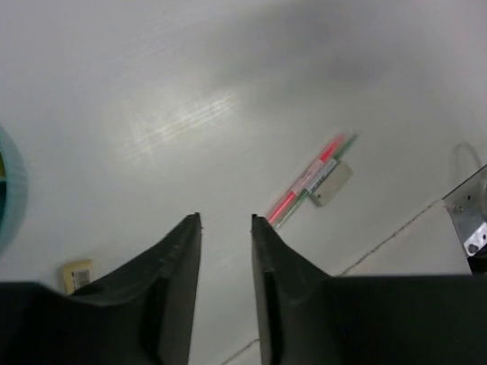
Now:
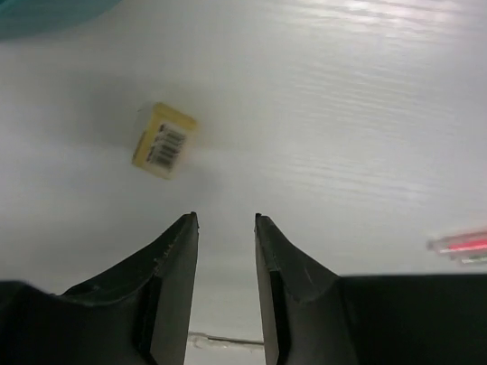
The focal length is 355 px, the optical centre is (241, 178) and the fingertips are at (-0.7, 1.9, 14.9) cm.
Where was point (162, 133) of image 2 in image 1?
[74, 277]
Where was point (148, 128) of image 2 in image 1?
[66, 279]
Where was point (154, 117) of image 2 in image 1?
[66, 271]
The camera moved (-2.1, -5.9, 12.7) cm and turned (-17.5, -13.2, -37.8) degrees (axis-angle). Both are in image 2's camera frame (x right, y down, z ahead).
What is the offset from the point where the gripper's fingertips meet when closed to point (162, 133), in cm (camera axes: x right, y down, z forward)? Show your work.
In image 1: (74, 277)
Lens distortion: small
Corrected for the turn = (74, 277) rotated by (17.5, 13.2, 37.8) degrees = (171, 82)
Parallax in y = 82 − 133 = -51 px
Pixels from centre = 82 − 178 = -96 px
Depth = (focal length × move down − pixels from centre × move ahead) ÷ parallax = (355 × (-5.9) − (-96) × 12.7) ÷ (-51) = (-2094.5 − (-1219.2)) ÷ (-51) = -875.3 ÷ (-51) = 17.2 cm
Right of the camera = (x − centre x) × depth ÷ focal length = (162 − 241) × 17.2 ÷ 355 = -3.8 cm
Down from the camera = (y − centre y) × depth ÷ focal length = (133 − 178) × 17.2 ÷ 355 = -2.2 cm
From the fingertips = (right, down, depth) − fingertips = (-3.8, -2.2, 17.2) − (-0.7, 1.9, 14.9) = (-3.1, -4.1, 2.3) cm
Is that point where the fingertips would close? no
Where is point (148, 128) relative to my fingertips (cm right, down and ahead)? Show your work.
In image 1: (66, 279)
Lens distortion: small
Corrected for the turn = (66, 279) rotated by (17.5, 13.2, 37.8) degrees = (164, 79)
Parallax in y = 79 − 128 = -49 px
Pixels from centre = 79 − 178 = -99 px
Depth = (focal length × move down − pixels from centre × move ahead) ÷ parallax = (355 × (-5.9) − (-99) × 12.7) ÷ (-49) = (-2094.5 − (-1257.3)) ÷ (-49) = -837.2 ÷ (-49) = 17.1 cm
Right of the camera = (x − centre x) × depth ÷ focal length = (148 − 241) × 17.1 ÷ 355 = -4.5 cm
Down from the camera = (y − centre y) × depth ÷ focal length = (128 − 178) × 17.1 ÷ 355 = -2.4 cm
From the fingertips = (right, down, depth) − fingertips = (-4.5, -2.4, 17.1) − (-0.7, 1.9, 14.9) = (-3.8, -4.3, 2.2) cm
Is that point where the fingertips would close? no
